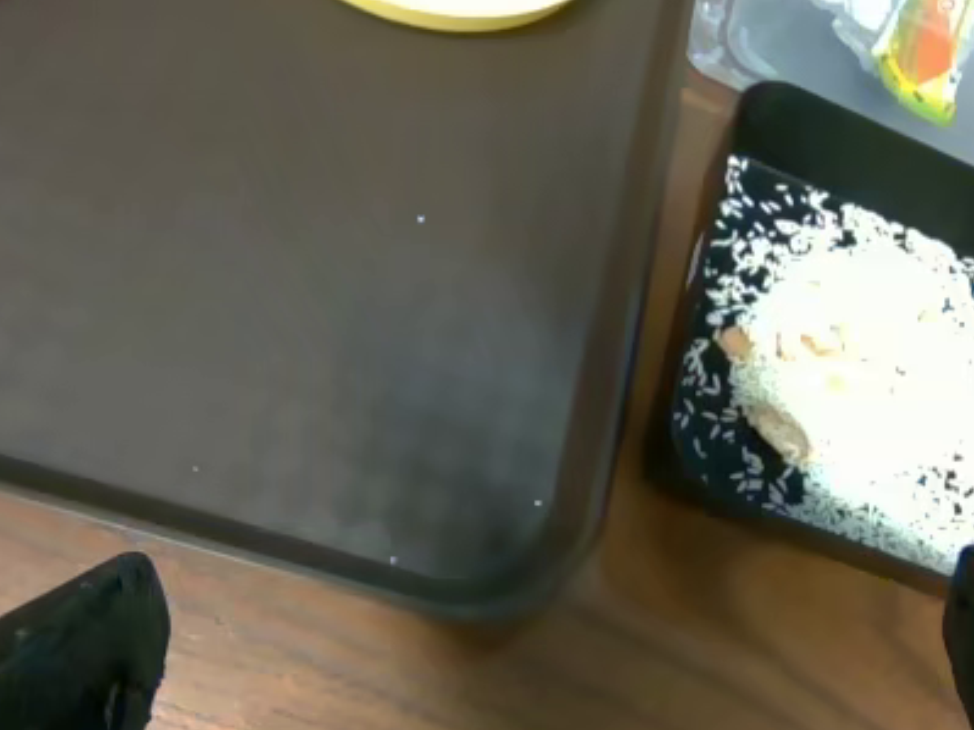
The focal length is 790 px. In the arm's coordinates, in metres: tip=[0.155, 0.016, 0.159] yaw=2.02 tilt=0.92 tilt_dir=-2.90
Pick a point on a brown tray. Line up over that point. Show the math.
Brown tray: pixel (255, 333)
Going straight down, the gripper lands at: (395, 679)
Error right in the picture ≈ -0.059 m
Error up in the picture ≈ 0.108 m
Picture right, in the arm's axes = (cos(yaw), sin(yaw)) = (cos(2.02), sin(2.02)) = (-0.434, 0.901)
Picture up, in the arm's axes = (-sin(yaw), cos(yaw)) = (-0.901, -0.434)
Move = error right · picture right + error up · picture up = -0.059 · (-0.434, 0.901) + 0.108 · (-0.901, -0.434) = (-0.072, -0.100) m
New position = tip + move = (0.155, 0.016) + (-0.072, -0.100) = (0.083, -0.084) m
Distance to move = √((-0.072)² + (-0.100)²) = 0.123 m
Already lined up (within 0.02 m)? 0.123 ≥ 0.02, so no
